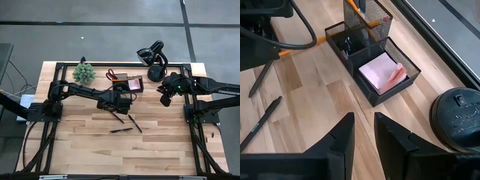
Q1. Camera distance of point (449, 57)? No need to be exact. Tell me briefly.
A1. Maybe 15 inches.

Q2. What depth would a depth sensor at the camera report for point (299, 147)? No need to be exact. Tell me briefly.
A2. 11 inches.

Q3. What's the distance to point (429, 98) from the camera position? No need to be exact. Tell me briefly.
A3. It's about 14 inches away.

Q4. Can you tell me whether point (403, 148) or point (311, 22) is closer to the camera? Tell me briefly.
A4. That's point (403, 148).

Q5. How much is the distance from point (429, 98) to point (311, 22)? No need to be exact. Tell me briefly.
A5. Straight line: 13 inches.

